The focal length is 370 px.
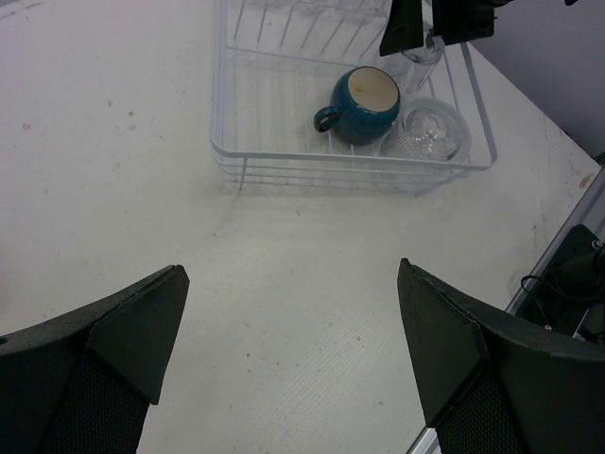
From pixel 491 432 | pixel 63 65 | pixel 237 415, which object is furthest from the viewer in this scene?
pixel 63 65

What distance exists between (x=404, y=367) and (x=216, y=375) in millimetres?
206

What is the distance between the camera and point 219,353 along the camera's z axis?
1.222 ft

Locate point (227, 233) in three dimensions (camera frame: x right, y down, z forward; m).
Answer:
(-0.092, 0.004, 0.416)

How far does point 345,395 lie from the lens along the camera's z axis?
38.8 cm

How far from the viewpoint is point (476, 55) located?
0.632 metres

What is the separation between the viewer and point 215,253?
1.329 ft

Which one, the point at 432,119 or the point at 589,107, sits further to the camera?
the point at 589,107

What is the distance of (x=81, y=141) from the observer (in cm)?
41.0

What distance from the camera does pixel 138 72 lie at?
456mm

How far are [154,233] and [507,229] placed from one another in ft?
1.518

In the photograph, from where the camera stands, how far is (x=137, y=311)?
4.30 inches

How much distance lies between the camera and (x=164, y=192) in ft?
1.357

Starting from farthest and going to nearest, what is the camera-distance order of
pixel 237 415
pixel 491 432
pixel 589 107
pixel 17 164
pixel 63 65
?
pixel 589 107 → pixel 63 65 → pixel 17 164 → pixel 237 415 → pixel 491 432

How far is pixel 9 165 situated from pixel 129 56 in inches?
7.56

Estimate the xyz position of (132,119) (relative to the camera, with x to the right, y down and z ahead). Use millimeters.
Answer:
(-208, -131, 434)

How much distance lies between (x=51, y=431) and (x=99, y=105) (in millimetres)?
445

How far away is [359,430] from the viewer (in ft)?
1.246

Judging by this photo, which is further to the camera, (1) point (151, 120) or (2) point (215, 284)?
(1) point (151, 120)

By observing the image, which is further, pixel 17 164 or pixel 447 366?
pixel 17 164

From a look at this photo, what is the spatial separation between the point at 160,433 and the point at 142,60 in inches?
16.92

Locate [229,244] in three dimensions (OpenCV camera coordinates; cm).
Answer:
(-8.9, 1.6, 41.2)

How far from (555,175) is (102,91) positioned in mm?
658
